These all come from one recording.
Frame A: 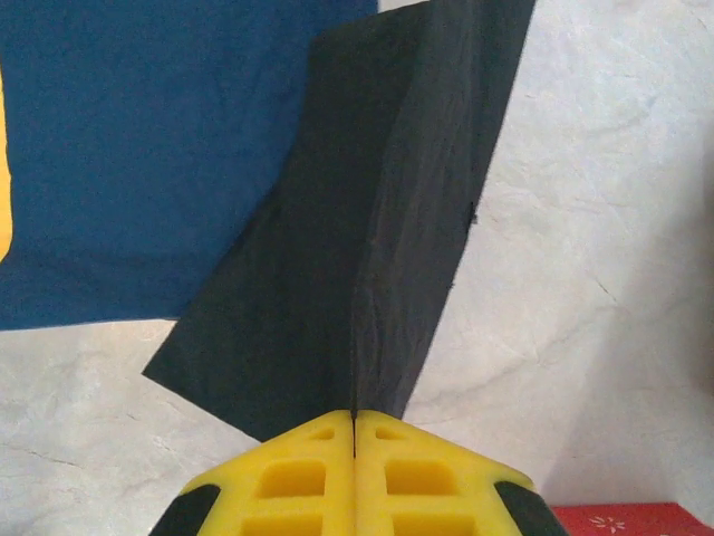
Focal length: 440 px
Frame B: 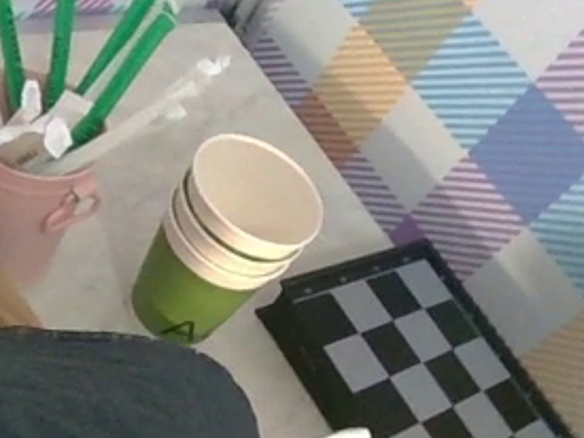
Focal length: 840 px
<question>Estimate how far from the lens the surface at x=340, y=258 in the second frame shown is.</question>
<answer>It's 74.3 centimetres away.</answer>
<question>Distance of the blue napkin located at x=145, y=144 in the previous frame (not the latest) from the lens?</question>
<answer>Around 22.4 centimetres.</answer>
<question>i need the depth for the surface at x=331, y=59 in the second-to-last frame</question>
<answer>That's 21.7 centimetres.</answer>
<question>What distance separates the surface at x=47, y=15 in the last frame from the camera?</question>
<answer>It's 77.8 centimetres away.</answer>
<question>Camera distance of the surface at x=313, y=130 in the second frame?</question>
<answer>92.9 centimetres.</answer>
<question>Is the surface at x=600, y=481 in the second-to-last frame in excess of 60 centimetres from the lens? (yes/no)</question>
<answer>no</answer>
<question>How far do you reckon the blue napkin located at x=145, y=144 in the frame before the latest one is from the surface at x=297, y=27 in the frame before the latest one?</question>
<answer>They're about 10.1 centimetres apart.</answer>
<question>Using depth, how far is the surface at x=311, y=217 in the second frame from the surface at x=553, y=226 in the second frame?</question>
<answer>The distance is about 32.6 centimetres.</answer>
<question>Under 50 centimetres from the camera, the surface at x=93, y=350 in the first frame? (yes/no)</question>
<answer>yes</answer>
